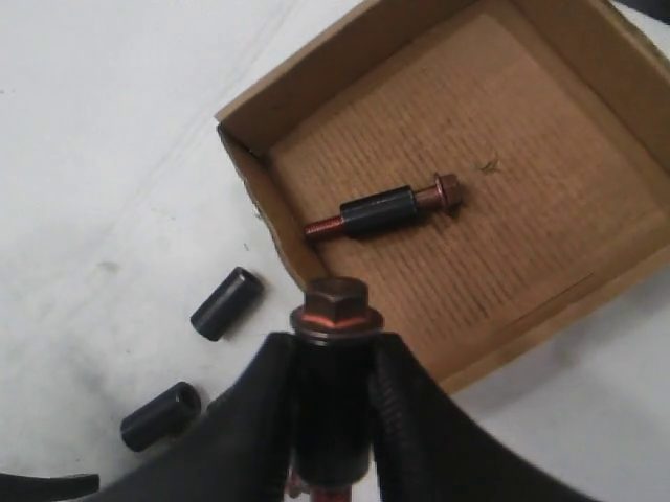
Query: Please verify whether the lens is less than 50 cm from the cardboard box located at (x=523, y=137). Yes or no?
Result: Yes.
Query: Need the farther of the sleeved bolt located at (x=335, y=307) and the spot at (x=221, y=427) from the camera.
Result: The sleeved bolt located at (x=335, y=307).
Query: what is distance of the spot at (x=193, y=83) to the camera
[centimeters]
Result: 29.1 cm.
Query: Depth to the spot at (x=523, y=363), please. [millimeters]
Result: 220 mm.
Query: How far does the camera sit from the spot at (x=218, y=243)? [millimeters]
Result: 267 mm.
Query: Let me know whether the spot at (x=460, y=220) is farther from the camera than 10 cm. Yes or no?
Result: Yes.
